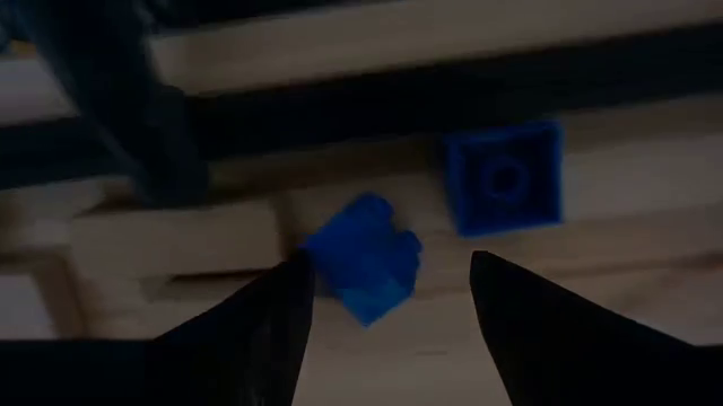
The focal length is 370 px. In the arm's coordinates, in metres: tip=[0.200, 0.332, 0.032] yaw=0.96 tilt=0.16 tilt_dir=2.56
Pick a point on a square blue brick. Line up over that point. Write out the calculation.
Square blue brick: pixel (503, 178)
Spot straight below the gripper: (397, 269)
Gap right in the picture ≈ 0.033 m
Gap up in the picture ≈ 0.027 m
Picture right, in the arm's axes = (cos(yaw), sin(yaw)) = (cos(0.96), sin(0.96)) = (0.574, 0.819)
Picture up, in the arm's axes = (-sin(yaw), cos(yaw)) = (-0.819, 0.574)
Move = gap right × picture right + gap up × picture up = 0.033 × (0.574, 0.819) + 0.027 × (-0.819, 0.574) = (-0.003, 0.043) m
New position = tip + move = (0.200, 0.332) + (-0.003, 0.043) = (0.197, 0.375) m
Length of the move = √((-0.003)² + 0.043²) = 0.043 m
Already lined up (within 0.02 m)? 0.043 ≥ 0.02, so no
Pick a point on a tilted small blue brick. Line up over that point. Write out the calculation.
Tilted small blue brick: pixel (364, 258)
Spot straight below the gripper: (397, 269)
Gap right in the picture ≈ -0.010 m
Gap up in the picture ≈ 0.004 m
Picture right, in the arm's axes = (cos(yaw), sin(yaw)) = (cos(0.96), sin(0.96)) = (0.574, 0.819)
Picture up, in the arm's axes = (-sin(yaw), cos(yaw)) = (-0.819, 0.574)
Move = gap right × picture right + gap up × picture up = -0.010 × (0.574, 0.819) + 0.004 × (-0.819, 0.574) = (-0.009, -0.006) m
New position = tip + move = (0.200, 0.332) + (-0.009, -0.006) = (0.191, 0.326) m
Length of the move = √((-0.009)² + (-0.006)²) = 0.011 m
Already lined up (within 0.02 m)? 0.011 < 0.02, so yes
